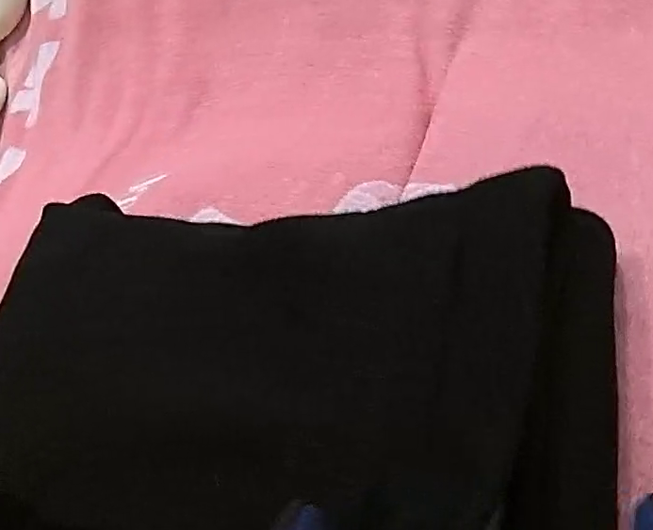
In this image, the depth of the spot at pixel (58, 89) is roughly 66.2 cm.
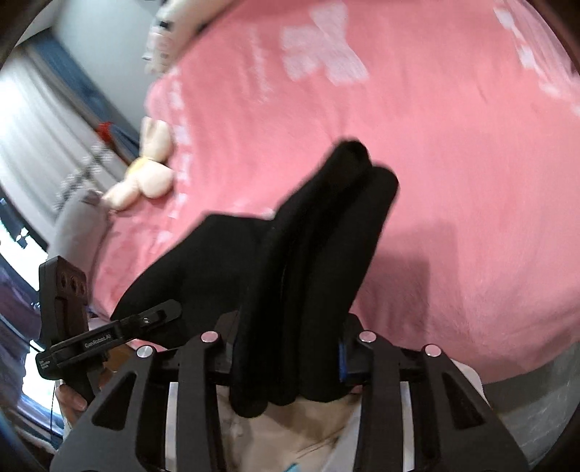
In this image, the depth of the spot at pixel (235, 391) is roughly 6.9 cm.
